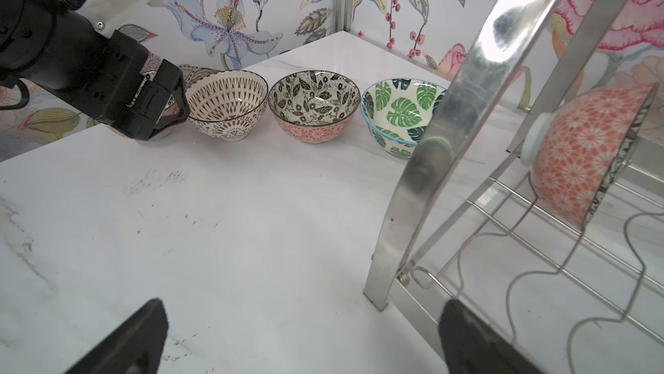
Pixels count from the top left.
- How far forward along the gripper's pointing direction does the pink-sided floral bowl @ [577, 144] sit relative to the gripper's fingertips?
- around 12.8cm
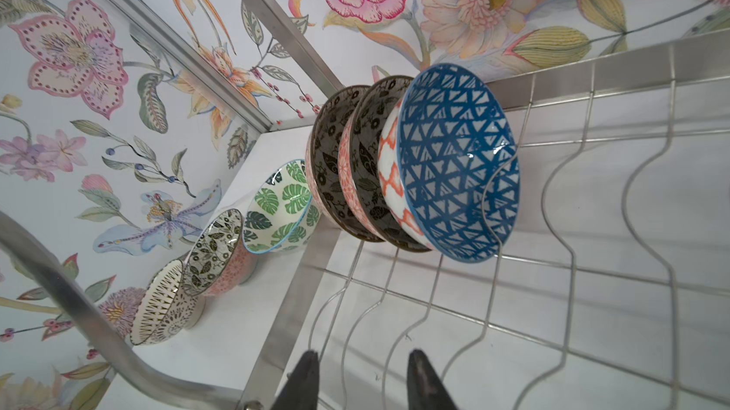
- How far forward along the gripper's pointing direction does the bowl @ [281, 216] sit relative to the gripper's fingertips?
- around 29.3cm
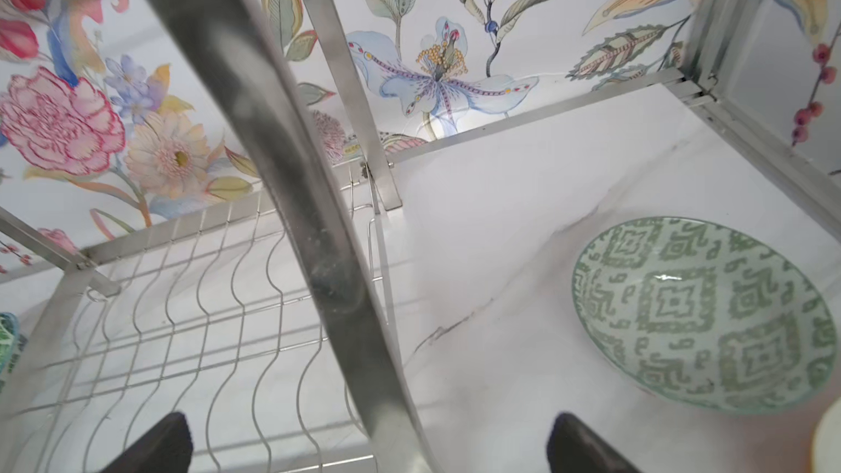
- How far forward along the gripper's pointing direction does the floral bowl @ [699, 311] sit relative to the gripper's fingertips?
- around 14.1cm
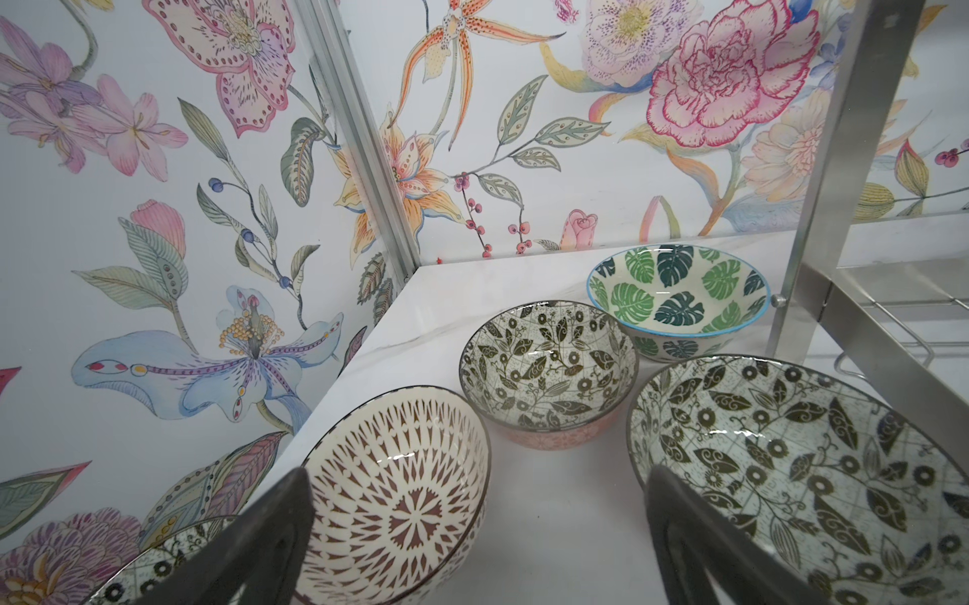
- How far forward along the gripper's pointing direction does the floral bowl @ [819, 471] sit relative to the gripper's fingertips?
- around 5.2cm
